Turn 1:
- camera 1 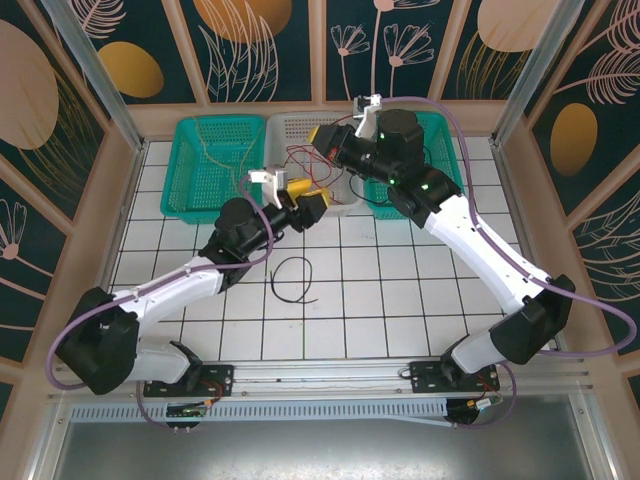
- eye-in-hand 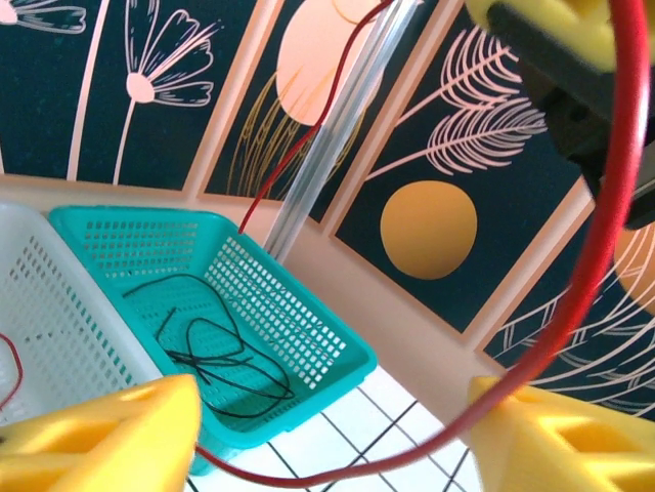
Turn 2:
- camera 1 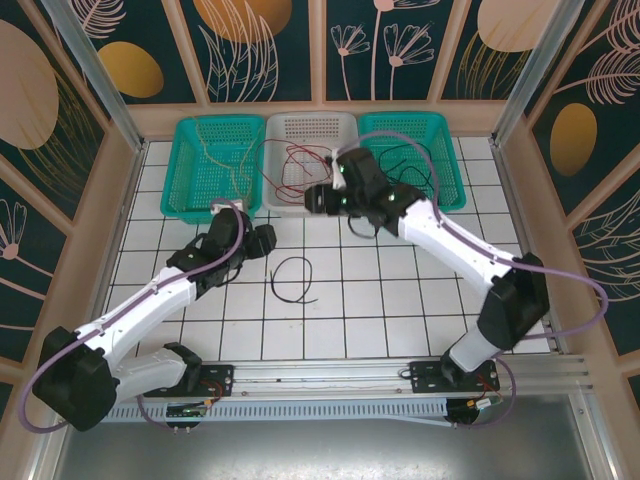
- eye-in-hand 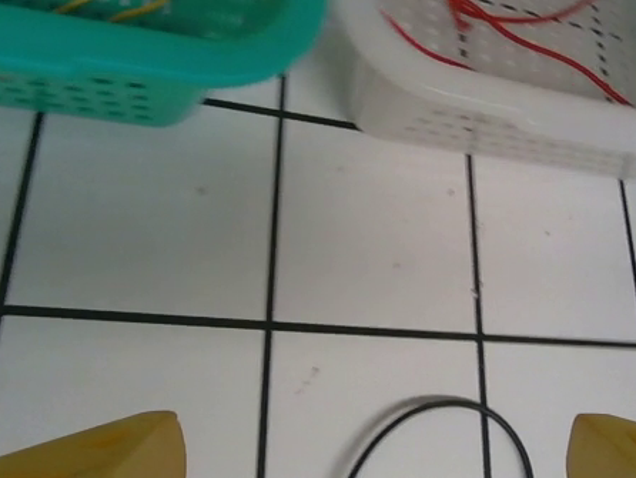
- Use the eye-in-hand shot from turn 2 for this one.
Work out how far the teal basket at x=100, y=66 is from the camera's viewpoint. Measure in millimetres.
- 144 millimeters.
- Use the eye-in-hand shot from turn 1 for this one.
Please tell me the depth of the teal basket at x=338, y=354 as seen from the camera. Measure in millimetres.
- 526 millimeters.
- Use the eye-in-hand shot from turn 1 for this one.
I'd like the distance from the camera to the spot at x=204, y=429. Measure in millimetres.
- 303 millimeters.
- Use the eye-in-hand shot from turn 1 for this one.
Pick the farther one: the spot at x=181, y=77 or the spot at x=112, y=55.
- The spot at x=181, y=77.
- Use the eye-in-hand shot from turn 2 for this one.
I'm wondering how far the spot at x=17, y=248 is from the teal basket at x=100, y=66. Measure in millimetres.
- 110 millimeters.
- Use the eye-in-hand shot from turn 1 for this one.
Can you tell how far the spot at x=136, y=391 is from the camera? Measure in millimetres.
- 81 millimeters.
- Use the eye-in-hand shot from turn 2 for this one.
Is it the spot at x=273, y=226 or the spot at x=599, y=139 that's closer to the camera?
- The spot at x=599, y=139.
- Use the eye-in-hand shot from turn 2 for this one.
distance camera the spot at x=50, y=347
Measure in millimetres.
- 217 millimeters.
